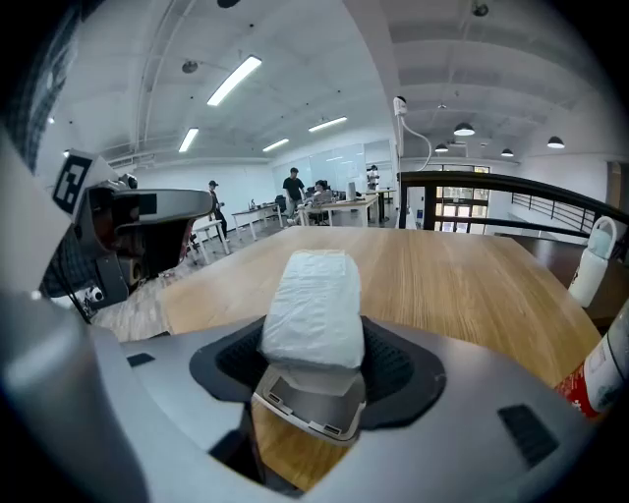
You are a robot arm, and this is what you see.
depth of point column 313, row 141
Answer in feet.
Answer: approx. 16.0 ft
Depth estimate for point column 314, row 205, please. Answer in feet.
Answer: approx. 6.2 ft
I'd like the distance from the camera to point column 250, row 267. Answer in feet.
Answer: approx. 1.6 ft
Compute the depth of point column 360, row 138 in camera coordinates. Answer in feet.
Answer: approx. 13.9 ft
